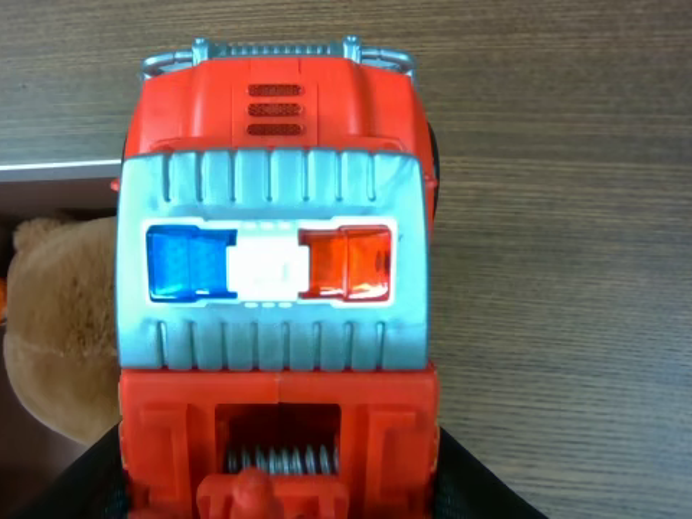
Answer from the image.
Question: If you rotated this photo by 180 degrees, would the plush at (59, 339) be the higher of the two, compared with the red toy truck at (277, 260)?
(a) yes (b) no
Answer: (a)

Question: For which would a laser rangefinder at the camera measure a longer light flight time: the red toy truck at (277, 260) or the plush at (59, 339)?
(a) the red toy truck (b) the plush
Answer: (b)

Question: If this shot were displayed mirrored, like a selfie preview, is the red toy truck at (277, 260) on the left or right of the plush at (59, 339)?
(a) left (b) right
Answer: (a)

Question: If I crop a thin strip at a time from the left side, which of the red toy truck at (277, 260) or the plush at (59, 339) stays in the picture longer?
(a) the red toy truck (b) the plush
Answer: (a)

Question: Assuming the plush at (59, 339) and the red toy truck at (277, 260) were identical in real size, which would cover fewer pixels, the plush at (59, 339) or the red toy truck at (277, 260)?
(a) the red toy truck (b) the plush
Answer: (b)

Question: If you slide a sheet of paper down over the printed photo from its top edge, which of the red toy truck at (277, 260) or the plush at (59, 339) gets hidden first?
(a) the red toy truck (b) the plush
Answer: (a)

